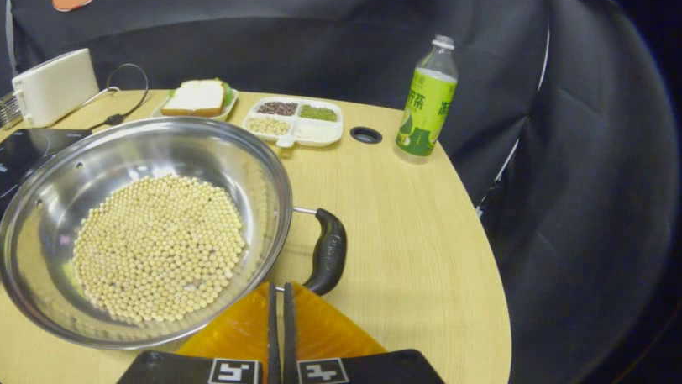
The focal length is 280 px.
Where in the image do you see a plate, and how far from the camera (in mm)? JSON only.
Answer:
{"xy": [228, 111], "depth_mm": 426}

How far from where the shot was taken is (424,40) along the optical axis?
1.881 feet

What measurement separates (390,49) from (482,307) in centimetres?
64.6

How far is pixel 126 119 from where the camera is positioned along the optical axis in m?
0.386

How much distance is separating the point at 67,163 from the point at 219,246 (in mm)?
217

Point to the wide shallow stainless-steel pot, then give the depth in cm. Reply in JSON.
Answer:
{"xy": [71, 192], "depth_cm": 18.5}

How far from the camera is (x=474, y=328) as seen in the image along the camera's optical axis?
207 mm

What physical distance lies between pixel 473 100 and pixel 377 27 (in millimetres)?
342

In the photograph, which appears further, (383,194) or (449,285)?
(383,194)

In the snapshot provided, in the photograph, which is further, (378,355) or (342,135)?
(342,135)

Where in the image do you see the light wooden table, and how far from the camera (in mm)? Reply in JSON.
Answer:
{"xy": [407, 244], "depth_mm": 281}

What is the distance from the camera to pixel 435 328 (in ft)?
0.674

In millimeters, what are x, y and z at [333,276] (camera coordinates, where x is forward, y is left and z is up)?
(164, 3, -60)

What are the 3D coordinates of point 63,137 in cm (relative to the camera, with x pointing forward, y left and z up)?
(23.6, 41.1, 9.3)

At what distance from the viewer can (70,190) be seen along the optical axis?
18.4cm

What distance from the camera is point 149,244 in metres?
0.195

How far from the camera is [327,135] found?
16.18 inches

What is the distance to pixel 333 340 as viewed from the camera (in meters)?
0.092

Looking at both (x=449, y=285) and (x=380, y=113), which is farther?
(x=380, y=113)

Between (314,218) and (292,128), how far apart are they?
19.7cm
